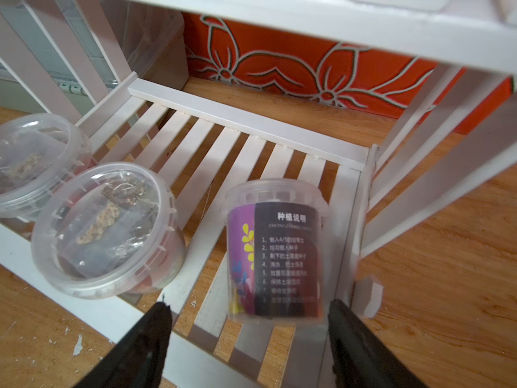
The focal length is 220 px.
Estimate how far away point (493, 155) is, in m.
0.069
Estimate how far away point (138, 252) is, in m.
0.105
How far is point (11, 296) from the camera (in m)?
0.282
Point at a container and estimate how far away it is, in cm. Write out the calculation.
Location: (109, 245)
Opposite edges: (98, 166), (114, 295)
Size in pixels = √((114 − 98)² + (295 − 166)²) = 130 px
Actual size ≈ 7.0 cm
Depth = focal length × actual size / size in pixels = 220 × 7.0 / 130 = 11.8 cm
